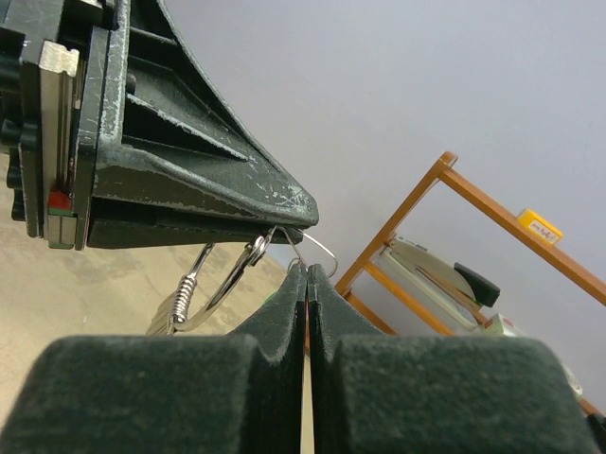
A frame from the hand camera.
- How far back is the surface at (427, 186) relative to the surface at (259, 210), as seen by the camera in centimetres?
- About 26 cm further away.
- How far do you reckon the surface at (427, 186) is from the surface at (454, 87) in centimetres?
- It comes to 23 cm.
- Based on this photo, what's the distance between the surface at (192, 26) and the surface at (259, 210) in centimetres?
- roughly 65 cm
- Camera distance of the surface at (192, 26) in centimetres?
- The depth is 64 cm.
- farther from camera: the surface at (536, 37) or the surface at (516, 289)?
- Looks like the surface at (516, 289).
